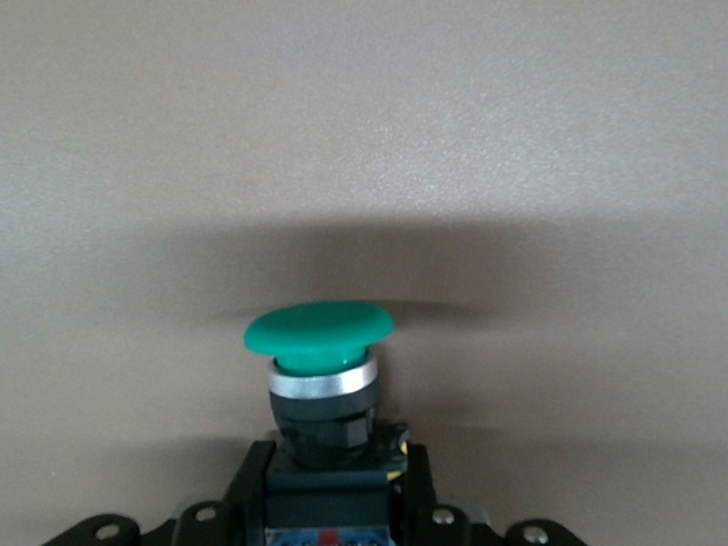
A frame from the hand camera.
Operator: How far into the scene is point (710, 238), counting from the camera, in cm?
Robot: 14.0
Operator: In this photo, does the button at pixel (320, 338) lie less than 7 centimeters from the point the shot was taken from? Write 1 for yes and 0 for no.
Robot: 0
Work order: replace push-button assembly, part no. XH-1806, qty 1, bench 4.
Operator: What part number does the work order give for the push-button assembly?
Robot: The part number is XH-1806.
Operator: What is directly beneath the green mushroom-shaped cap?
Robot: A silver ring
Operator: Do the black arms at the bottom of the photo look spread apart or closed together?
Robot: Spread apart
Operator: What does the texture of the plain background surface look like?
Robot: Finely speckled or grainy
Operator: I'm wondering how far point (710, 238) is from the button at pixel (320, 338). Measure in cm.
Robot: 10.9
